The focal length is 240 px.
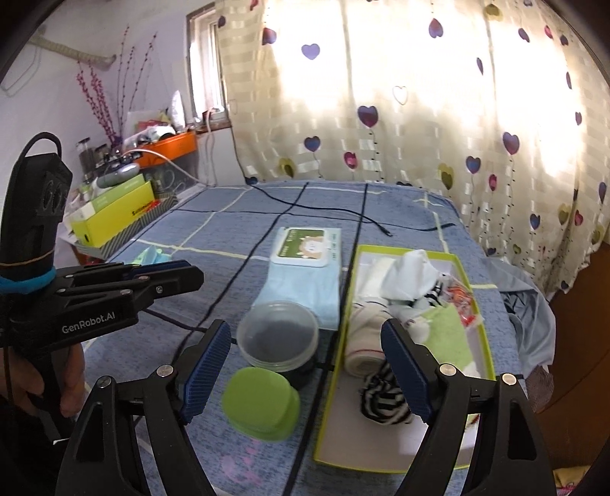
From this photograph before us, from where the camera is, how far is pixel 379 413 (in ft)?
0.513

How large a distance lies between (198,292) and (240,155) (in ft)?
1.757

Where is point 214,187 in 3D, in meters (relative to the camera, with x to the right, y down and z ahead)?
(-0.298, -0.237, 0.714)

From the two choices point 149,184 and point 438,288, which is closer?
point 438,288

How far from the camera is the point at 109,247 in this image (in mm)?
438

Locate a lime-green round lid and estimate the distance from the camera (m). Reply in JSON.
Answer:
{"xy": [261, 405], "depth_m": 0.138}

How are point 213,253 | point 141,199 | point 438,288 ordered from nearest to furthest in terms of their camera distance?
point 438,288 → point 213,253 → point 141,199

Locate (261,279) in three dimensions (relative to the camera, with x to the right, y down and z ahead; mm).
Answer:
(-62, 29, 335)

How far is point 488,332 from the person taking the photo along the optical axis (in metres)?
0.216

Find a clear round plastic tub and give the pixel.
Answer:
(277, 336)

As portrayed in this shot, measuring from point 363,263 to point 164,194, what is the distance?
2.322ft

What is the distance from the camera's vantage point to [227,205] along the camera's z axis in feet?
1.895

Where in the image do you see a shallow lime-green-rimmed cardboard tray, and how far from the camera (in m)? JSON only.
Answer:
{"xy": [481, 343], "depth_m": 0.183}

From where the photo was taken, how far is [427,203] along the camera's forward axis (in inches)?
19.62

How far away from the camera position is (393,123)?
49.5cm

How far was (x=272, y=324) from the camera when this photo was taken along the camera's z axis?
0.663 ft

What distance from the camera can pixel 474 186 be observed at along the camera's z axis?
0.486 m

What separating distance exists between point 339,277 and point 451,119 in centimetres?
54.0

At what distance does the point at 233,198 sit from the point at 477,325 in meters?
0.608

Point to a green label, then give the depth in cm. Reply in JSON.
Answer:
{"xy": [304, 244], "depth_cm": 28.2}

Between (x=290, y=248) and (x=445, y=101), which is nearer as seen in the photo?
(x=290, y=248)
